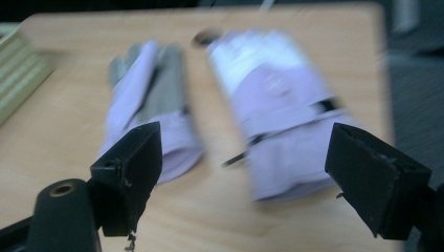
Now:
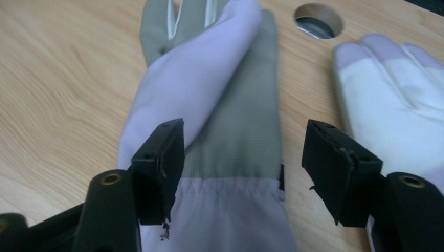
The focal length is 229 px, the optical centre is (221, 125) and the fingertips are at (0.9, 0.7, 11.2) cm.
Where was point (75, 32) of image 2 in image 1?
[80, 93]
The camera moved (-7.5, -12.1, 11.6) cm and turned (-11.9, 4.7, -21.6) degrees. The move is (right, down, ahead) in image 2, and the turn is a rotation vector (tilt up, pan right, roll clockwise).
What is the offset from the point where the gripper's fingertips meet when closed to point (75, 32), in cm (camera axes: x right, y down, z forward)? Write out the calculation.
Match in image 1: (80, 93)
Lens distortion: small
Corrected for the turn = (80, 93) rotated by (11.9, -4.7, 21.6) degrees = (75, -22)
Disparity in y = -22 - 32 = -54 px
Pixels from centre = -22 - 125 = -147 px
Depth = (focal length * move down - pixels from centre * move ahead) / disparity = (229 * (-12.1) - (-147) * 11.6) / (-54) = (-2770.9 - (-1705.2)) / (-54) = -1065.7 / (-54) = 19.7 cm
Right of the camera ~ -12.7 cm
Down from the camera ~ -8.1 cm
From the fingertips = (right, down, depth) - fingertips = (-12.7, -8.1, 19.7) - (0.9, 0.7, 11.2) = (-13.6, -8.8, 8.5) cm
Between the fingers? no
